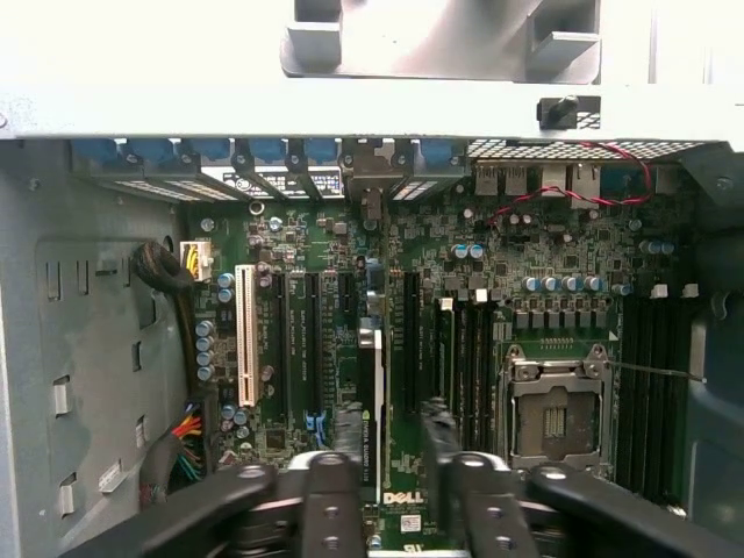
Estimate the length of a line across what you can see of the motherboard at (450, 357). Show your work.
True size ≈ 27.2 cm
Endpoints: (199, 373), (622, 347)
Size in pixels = √((622 - 199)² + (373 - 347)²) = 424 px
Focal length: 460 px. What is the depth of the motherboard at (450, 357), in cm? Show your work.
Depth = focal length · true size / size in pixels = 460 · 27.2 / 424 = 29.5 cm
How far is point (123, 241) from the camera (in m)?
0.214
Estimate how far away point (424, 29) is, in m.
0.291
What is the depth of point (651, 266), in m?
0.295
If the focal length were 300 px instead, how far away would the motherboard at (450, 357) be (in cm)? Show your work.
Depth = focal length · true size / size in pixels = 300 · 27.2 / 424 = 19.2 cm
